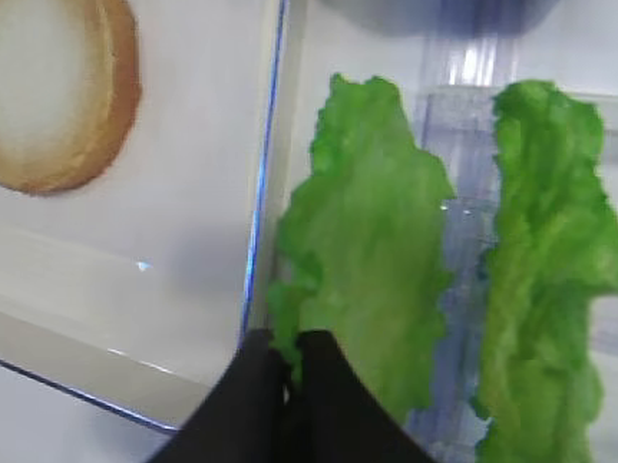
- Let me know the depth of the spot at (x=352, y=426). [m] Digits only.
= 0.085
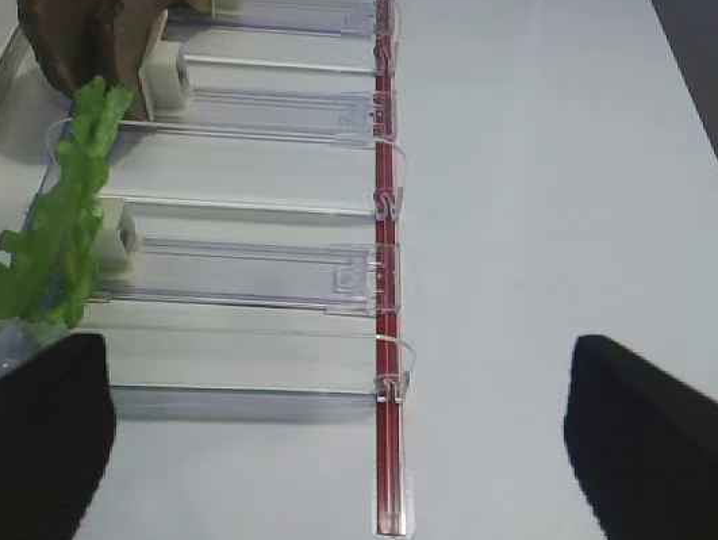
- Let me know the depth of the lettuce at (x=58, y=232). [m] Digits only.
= 0.234
